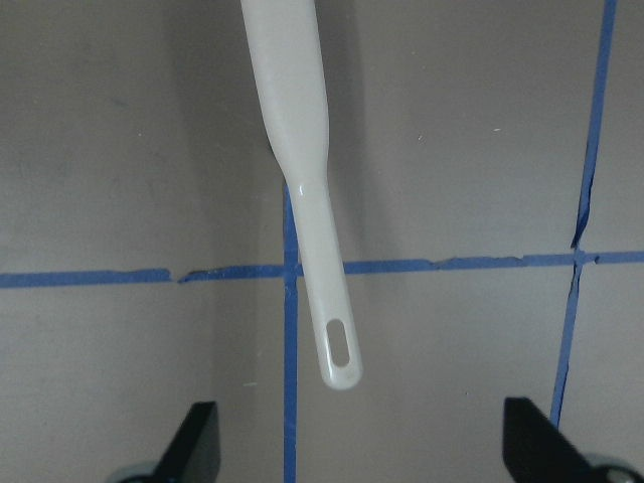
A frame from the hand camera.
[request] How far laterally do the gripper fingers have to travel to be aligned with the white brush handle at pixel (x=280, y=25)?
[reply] 3.6 cm to the left
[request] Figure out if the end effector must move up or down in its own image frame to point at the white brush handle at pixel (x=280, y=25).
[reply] Up
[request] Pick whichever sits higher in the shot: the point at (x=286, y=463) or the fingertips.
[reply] The fingertips
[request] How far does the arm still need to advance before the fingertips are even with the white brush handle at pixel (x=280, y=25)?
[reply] Approx. 10.3 cm
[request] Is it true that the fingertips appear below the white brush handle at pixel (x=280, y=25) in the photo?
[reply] Yes
